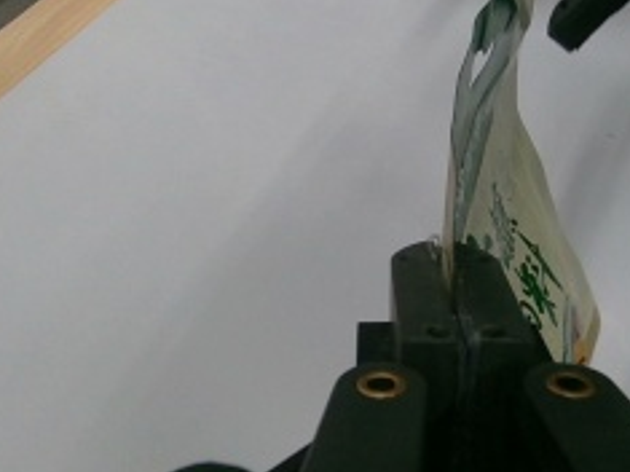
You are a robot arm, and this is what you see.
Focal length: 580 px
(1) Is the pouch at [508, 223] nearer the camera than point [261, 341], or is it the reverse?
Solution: The pouch at [508, 223], it seems.
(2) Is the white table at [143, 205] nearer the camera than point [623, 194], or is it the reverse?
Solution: Point [623, 194], it seems.
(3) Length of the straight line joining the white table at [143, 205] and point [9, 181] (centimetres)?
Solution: approx 8.6 centimetres
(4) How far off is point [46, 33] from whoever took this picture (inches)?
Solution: The depth is 18.1 inches.
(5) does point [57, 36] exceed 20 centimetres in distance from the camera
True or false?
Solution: true
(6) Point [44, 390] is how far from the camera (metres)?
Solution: 0.276 metres.
